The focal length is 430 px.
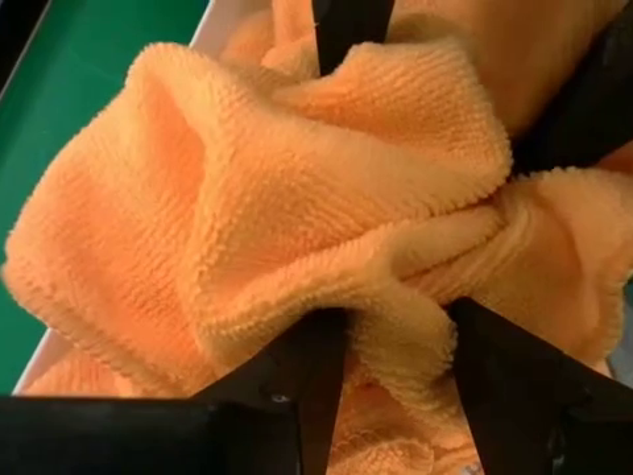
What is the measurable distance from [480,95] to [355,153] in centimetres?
2.9

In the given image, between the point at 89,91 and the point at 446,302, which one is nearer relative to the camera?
the point at 446,302

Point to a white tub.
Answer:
(44,355)

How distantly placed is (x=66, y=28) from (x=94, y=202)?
198 millimetres

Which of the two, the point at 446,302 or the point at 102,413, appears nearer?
the point at 102,413

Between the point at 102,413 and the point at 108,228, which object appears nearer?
the point at 102,413

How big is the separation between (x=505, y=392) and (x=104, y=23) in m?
0.270

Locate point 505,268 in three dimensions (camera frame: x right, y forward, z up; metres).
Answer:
(0.042, 0.092, -0.007)

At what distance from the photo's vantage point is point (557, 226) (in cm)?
9.4

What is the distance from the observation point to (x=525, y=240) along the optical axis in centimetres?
9.1

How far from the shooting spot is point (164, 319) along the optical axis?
0.100 meters

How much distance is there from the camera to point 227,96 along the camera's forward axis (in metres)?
0.085

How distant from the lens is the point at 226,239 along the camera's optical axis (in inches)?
3.36

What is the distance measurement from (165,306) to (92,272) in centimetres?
1.9

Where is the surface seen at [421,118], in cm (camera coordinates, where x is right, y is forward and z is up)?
(2.2, 8.6, 2.4)

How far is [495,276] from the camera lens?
9.2cm

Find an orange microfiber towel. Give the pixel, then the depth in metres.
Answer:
(251, 210), 0.084 metres

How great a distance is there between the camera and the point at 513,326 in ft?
0.263

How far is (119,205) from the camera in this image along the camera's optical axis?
0.100 metres
